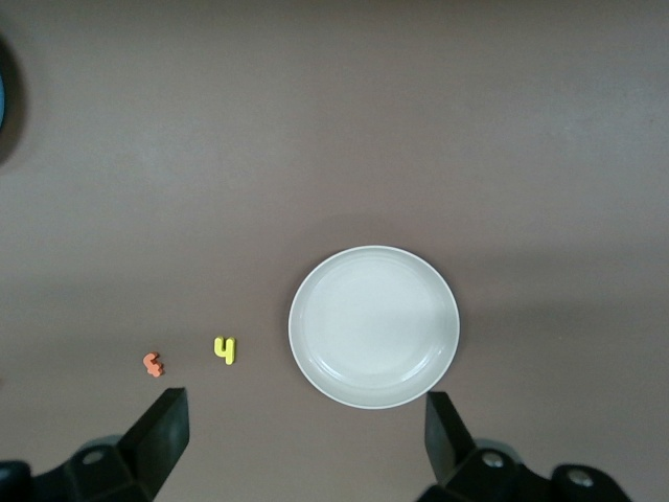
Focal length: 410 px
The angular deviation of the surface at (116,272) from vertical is 90°.
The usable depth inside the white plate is 2.0 centimetres.
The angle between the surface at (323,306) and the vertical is 85°.
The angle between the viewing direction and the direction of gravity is 9°.
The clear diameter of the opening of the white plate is 18.8 centimetres.
